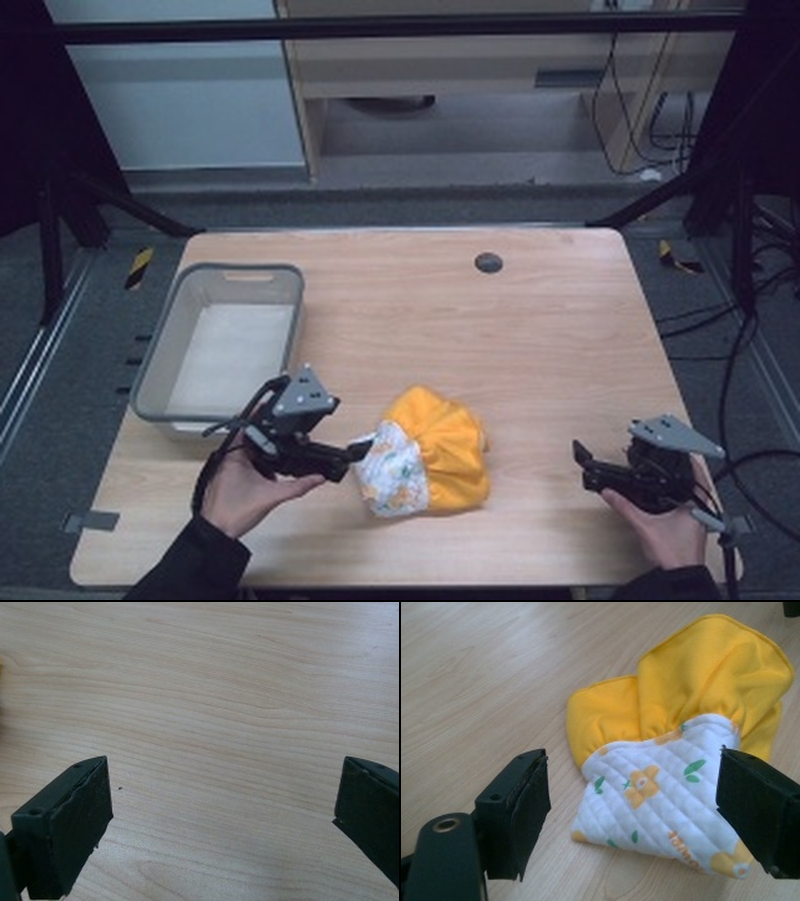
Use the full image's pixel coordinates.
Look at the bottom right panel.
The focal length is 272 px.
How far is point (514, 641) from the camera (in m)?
0.32
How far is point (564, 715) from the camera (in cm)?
26.3
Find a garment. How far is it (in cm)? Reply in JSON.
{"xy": [678, 756], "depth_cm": 16.5}
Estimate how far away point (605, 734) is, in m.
0.21
